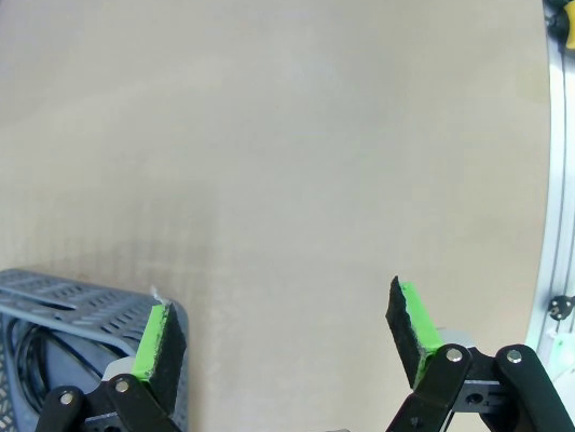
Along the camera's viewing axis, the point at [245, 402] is 12.5 inches out.
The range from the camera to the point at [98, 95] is 12.1 inches.
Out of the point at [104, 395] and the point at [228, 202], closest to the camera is the point at [104, 395].
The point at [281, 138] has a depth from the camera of 12.1 inches.
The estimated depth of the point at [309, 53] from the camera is 12.0 inches.
